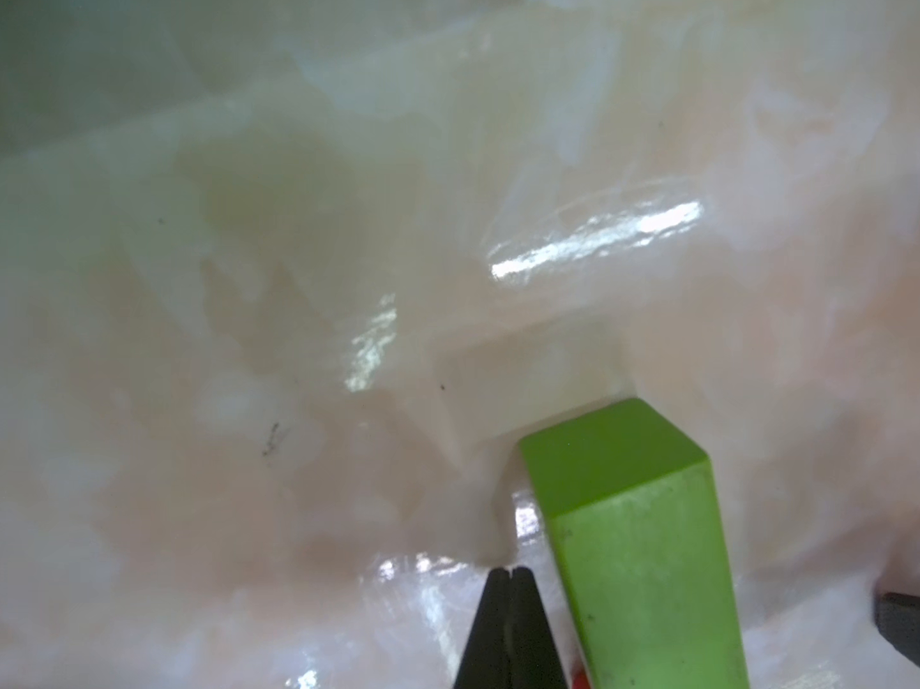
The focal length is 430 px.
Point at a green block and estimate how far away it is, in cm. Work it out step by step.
Location: (622, 478)
Endpoints: (569, 602), (726, 554)
Size in the image = sqrt((726 - 569)**2 + (602 - 554)**2) = 164 px
Physical size ~ 3.0 cm
Depth = focal length * physical size / size in the image = 430 * 3.0 / 164 = 7.9 cm
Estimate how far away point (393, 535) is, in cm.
9.8
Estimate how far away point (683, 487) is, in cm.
7.3
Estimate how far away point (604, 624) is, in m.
0.075
